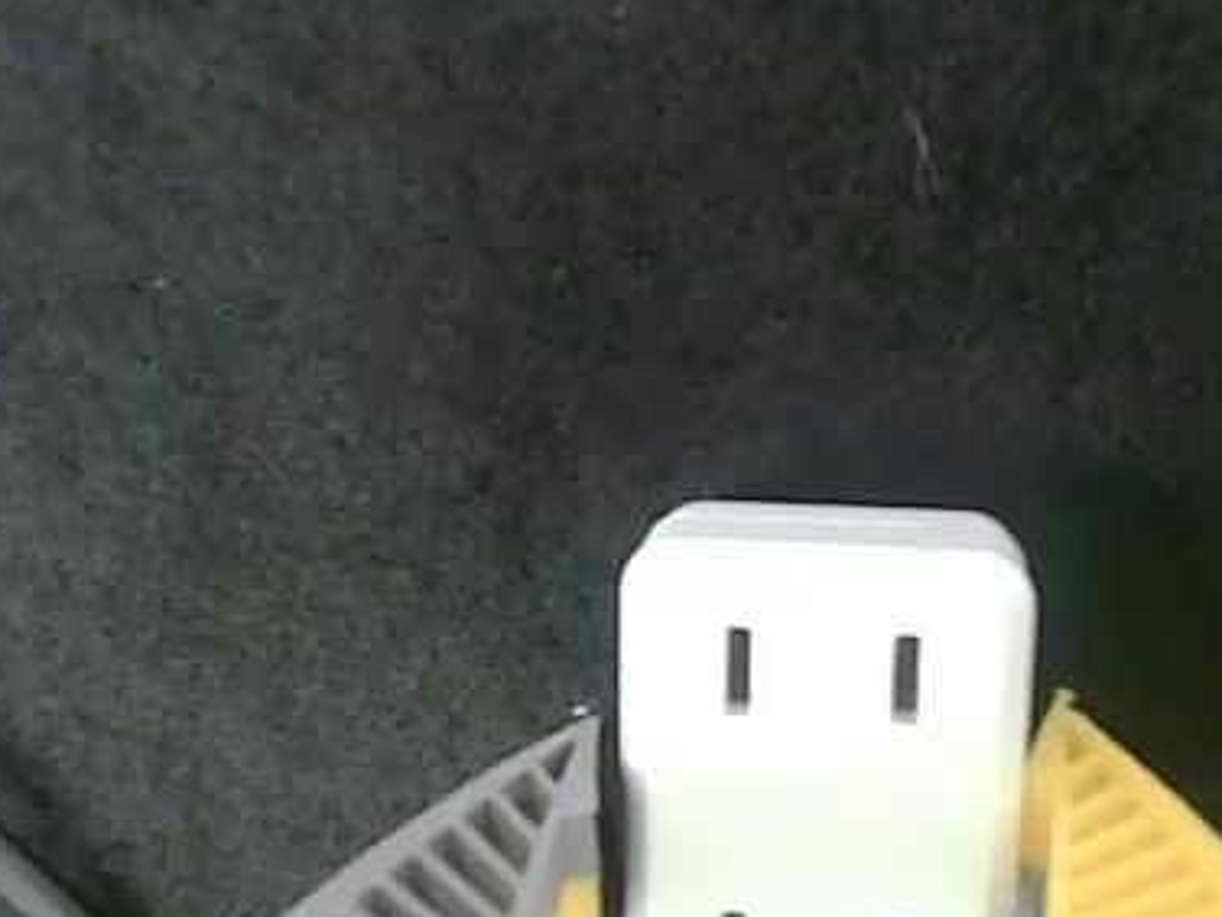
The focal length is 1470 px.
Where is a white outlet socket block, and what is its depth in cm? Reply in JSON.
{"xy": [823, 658], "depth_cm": 11.0}
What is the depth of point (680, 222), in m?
0.125
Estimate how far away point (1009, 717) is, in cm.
10.9
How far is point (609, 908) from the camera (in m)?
0.117
